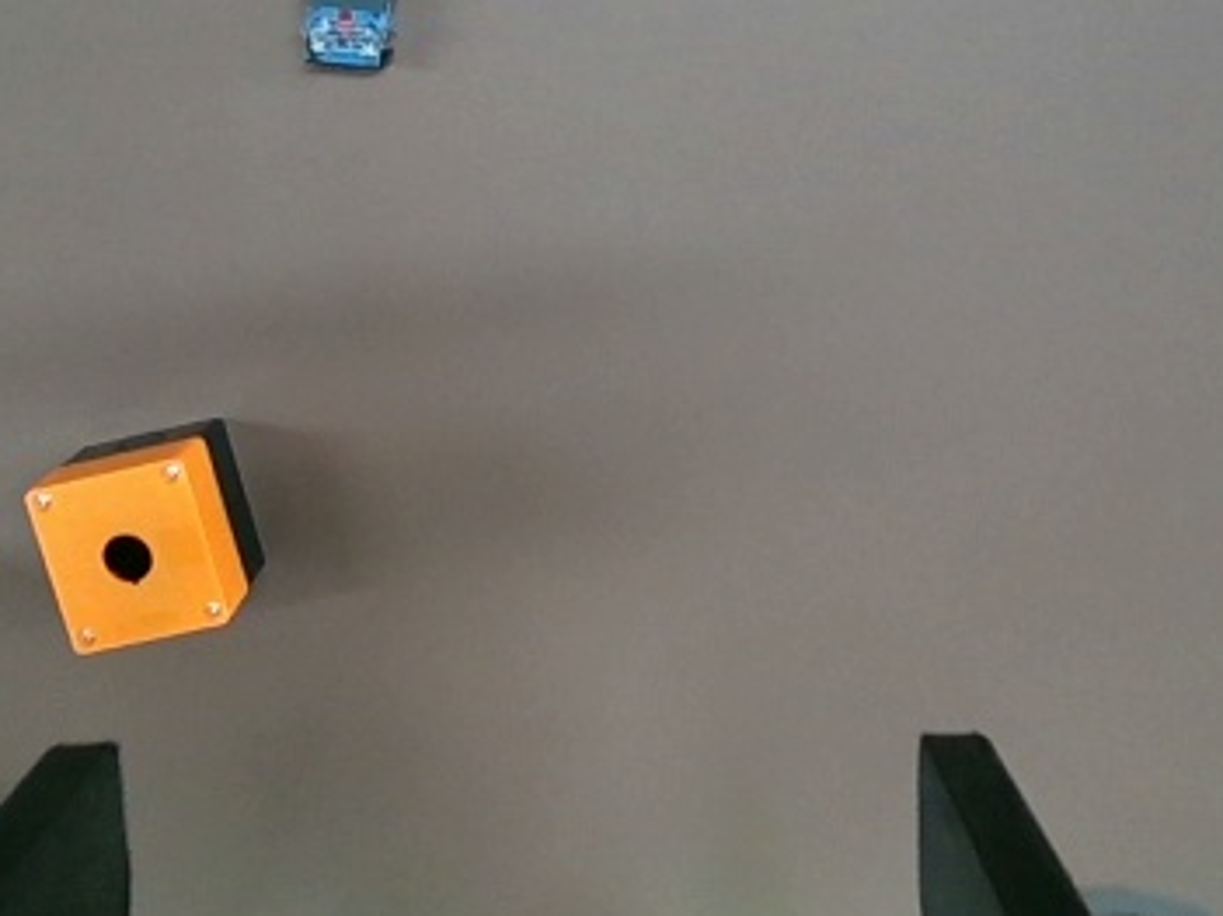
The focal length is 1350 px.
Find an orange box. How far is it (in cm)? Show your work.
Location: (141, 524)
Edge pixels: (48, 568), (245, 509)
Span in pixels = sqrt((245 - 48)**2 + (568 - 509)**2) = 206 px
True span ~ 8.7 cm
Distance = focal length * true span / span in pixels = 1350 * 8.7 / 206 = 57.0 cm
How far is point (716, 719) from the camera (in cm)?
66.3
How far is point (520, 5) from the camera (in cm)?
59.9
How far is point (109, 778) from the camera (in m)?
0.146
